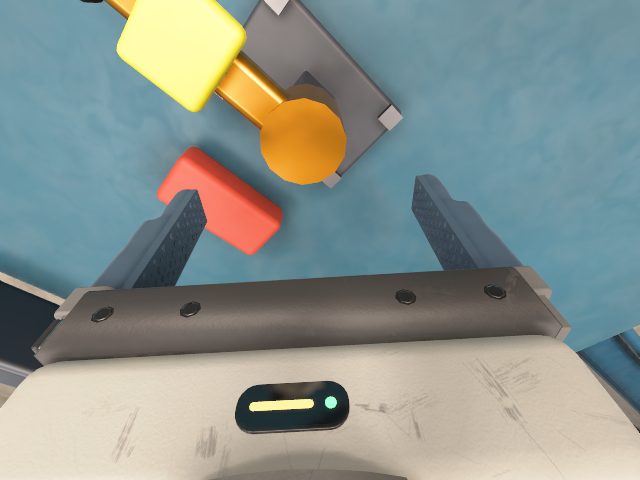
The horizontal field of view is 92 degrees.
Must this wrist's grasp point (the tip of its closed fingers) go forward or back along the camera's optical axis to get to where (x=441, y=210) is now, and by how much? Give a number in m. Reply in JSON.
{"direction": "back", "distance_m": 0.035}

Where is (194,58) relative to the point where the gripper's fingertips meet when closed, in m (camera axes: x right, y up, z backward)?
(-0.054, 0.066, 0.014)

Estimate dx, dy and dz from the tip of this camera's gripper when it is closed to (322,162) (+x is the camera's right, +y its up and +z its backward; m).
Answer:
(0.008, 0.026, -0.028)

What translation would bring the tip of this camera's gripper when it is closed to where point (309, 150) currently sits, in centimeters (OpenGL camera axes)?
(0.0, 3.2, -2.4)

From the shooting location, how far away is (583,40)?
0.870 ft

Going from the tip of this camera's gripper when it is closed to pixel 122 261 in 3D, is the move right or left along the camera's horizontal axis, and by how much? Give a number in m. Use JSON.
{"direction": "left", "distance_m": 0.063}

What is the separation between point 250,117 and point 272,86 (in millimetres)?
21

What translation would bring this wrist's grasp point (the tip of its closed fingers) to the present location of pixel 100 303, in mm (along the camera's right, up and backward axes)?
(-47, -37, 87)

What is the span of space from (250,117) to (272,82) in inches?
0.90

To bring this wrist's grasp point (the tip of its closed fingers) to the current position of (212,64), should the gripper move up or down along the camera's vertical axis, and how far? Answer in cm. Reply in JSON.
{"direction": "up", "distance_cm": 6.4}

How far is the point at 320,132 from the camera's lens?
18.0 cm

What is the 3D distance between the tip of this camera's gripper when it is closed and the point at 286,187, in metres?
0.190

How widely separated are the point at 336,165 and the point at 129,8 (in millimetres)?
128

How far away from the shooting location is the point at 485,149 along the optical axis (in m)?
0.321

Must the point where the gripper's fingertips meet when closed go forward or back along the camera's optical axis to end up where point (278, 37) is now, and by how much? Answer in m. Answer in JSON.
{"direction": "forward", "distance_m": 0.087}

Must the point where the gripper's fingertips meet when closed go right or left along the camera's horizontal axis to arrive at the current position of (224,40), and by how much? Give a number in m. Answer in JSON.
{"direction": "left", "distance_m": 0.038}

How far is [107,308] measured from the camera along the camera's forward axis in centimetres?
7.4

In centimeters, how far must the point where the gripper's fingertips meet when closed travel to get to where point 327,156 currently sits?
4.1

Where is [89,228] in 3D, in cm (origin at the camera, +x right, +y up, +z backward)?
(-28.2, 1.4, -37.7)

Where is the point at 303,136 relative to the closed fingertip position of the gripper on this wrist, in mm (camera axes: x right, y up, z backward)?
(-3, 39, -19)
